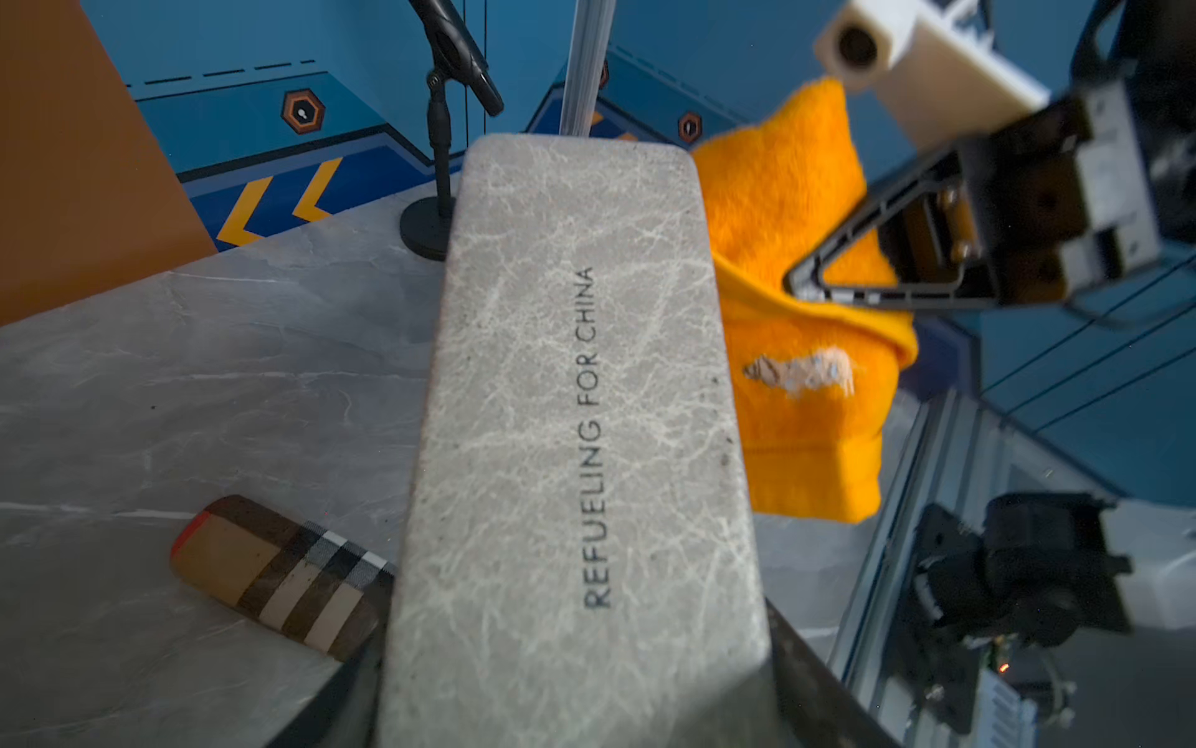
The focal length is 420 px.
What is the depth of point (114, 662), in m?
0.269
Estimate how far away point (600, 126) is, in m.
0.779
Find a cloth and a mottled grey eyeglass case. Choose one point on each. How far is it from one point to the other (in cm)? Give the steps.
Cloth: pixel (820, 359), depth ≈ 18.1 cm
Mottled grey eyeglass case: pixel (579, 627), depth ≈ 6.9 cm
Offset in the image plane ≈ 11.1 cm
Depth offset = 18.1 - 6.9 = 11.2 cm
Distance = √(offset in the image plane² + depth offset²) = √(11.1² + 11.2²) = 15.8 cm
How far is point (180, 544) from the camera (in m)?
0.283
